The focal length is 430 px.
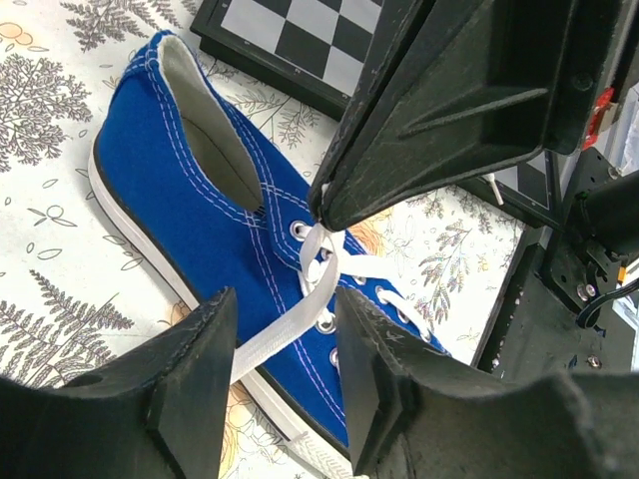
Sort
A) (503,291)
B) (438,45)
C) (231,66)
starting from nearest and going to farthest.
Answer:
(438,45) < (231,66) < (503,291)

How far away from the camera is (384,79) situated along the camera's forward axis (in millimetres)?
126

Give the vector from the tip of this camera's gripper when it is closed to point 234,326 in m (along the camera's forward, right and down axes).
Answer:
(-0.018, -0.015, 0.007)

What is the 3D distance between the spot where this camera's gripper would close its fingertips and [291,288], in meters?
0.03

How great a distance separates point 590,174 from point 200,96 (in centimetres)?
39.7

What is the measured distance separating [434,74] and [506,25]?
0.098ft

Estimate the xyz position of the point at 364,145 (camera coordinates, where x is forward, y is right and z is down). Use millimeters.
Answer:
(126, 13, -27)

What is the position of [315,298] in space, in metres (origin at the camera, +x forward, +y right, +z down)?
(0.160, -0.002, 0.022)

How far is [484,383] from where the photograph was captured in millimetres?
69

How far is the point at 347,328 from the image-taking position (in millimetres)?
111

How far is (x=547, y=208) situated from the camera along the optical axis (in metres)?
0.36

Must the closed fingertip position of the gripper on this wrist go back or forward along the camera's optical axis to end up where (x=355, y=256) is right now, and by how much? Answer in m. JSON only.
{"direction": "forward", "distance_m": 0.040}

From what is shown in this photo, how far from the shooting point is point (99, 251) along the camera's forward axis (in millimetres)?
195

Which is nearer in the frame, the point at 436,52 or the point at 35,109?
the point at 436,52

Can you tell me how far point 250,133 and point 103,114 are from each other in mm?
93

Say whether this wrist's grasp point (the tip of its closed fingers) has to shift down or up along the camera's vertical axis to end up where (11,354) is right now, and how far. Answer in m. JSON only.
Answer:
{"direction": "down", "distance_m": 0.026}

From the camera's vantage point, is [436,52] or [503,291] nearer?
[436,52]

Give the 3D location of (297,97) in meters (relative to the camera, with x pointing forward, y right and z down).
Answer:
(0.287, -0.015, -0.095)

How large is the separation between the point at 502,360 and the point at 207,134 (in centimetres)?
23.9

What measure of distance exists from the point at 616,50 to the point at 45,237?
8.76 inches

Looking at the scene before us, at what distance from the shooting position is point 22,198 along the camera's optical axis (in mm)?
187

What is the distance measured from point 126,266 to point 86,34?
0.14 metres

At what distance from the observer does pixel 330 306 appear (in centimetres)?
18.6

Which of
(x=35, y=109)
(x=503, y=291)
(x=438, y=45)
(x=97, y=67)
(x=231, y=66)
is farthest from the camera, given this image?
(x=503, y=291)

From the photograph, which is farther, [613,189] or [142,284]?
[613,189]

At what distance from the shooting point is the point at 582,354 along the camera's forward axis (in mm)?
333

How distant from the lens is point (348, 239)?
0.668 feet
